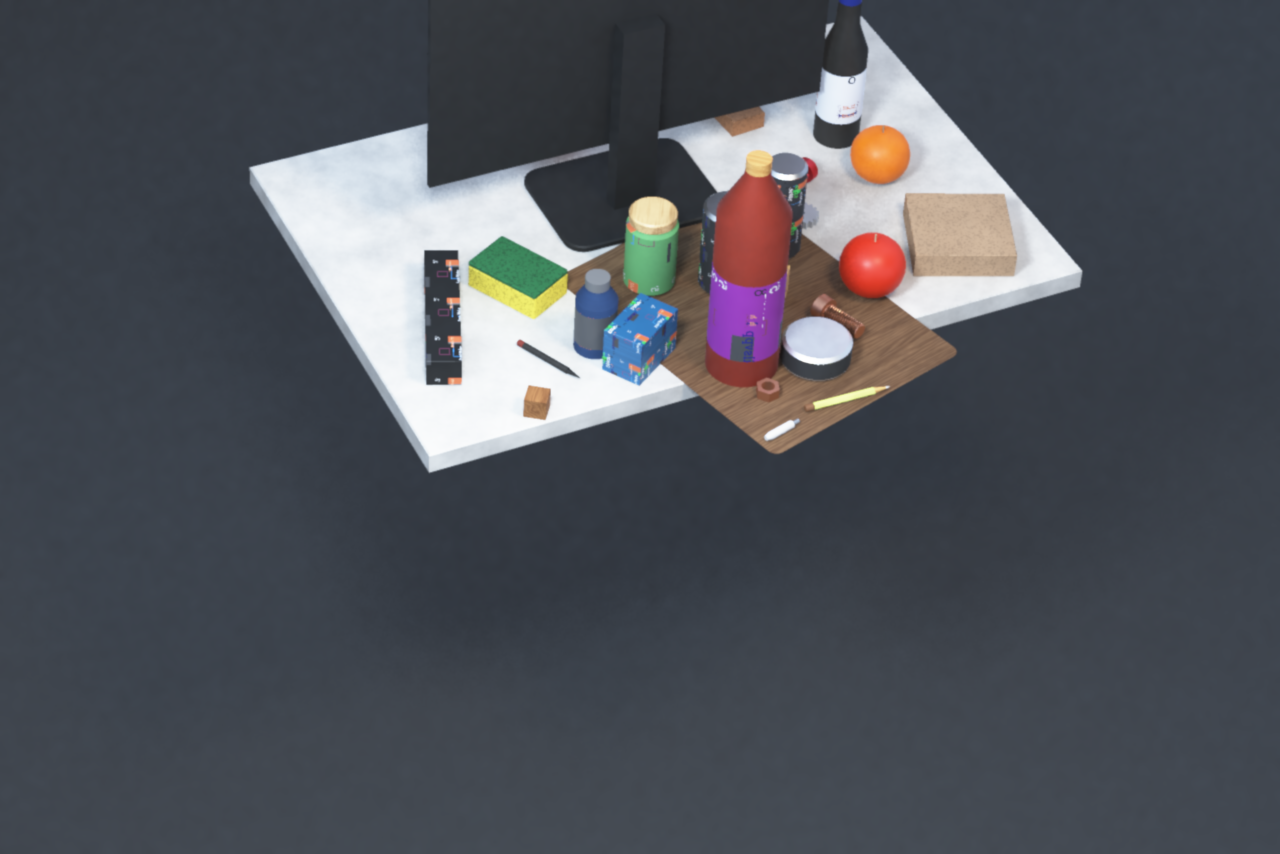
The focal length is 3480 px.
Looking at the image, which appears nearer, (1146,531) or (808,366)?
(808,366)

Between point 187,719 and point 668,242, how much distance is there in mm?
986

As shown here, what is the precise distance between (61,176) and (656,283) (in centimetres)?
156.7

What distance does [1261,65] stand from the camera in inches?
230.39

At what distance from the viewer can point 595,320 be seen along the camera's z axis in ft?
13.544

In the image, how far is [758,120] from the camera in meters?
4.511

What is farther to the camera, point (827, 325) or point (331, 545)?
point (331, 545)

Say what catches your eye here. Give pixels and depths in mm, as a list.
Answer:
- bolt (835, 314): 4216 mm
- can (816, 348): 4150 mm

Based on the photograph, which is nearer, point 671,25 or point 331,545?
point 671,25

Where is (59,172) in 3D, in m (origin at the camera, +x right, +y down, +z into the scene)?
(-0.916, -0.402, 5.490)

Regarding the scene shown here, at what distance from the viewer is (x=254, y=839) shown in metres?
4.491

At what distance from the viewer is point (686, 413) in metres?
5.138

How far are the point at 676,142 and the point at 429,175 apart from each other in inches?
15.48

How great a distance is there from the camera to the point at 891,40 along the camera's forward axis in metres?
5.856

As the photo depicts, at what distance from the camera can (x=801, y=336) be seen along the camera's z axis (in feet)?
13.664

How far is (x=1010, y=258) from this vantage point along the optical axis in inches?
169.33

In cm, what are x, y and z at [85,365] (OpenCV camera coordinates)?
(-82.1, -9.1, 515.5)

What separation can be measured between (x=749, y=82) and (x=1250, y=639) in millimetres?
1126
